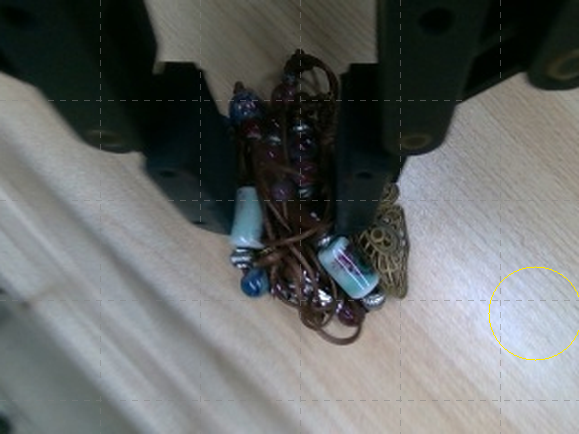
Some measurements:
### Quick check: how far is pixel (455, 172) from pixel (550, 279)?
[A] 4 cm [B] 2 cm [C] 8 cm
[A] 4 cm

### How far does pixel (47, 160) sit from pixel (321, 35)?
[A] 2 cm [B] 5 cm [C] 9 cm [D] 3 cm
[C] 9 cm

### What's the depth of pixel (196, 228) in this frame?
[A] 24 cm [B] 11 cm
[B] 11 cm

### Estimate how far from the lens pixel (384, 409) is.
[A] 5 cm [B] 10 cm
[B] 10 cm

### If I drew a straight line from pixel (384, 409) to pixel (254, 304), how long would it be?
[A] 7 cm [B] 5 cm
[B] 5 cm

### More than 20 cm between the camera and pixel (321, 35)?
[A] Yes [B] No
[B] No

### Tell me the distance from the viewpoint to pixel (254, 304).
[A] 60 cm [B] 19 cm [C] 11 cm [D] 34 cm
[C] 11 cm

